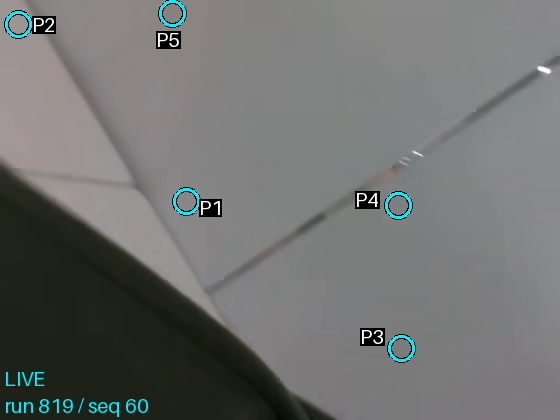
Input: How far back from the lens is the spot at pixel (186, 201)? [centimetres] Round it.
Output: 72 cm
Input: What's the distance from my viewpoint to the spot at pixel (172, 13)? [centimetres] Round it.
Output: 73 cm
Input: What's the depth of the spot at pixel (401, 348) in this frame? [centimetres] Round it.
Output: 66 cm
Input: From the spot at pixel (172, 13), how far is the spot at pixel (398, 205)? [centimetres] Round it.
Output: 40 cm
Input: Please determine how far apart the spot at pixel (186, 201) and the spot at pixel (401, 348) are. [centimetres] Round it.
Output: 34 cm
